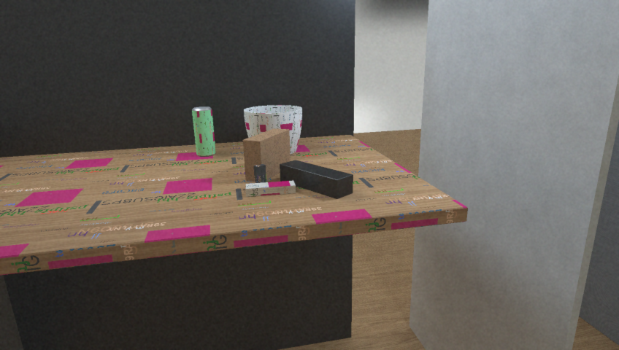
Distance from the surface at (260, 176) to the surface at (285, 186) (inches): 2.6
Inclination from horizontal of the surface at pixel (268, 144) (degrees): 90
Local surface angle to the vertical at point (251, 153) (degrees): 0
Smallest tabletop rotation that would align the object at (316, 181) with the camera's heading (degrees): 44
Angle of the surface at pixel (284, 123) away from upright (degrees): 4
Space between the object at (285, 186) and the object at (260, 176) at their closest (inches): 0.2
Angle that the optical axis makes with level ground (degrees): 17
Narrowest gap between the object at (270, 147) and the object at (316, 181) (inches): 1.3
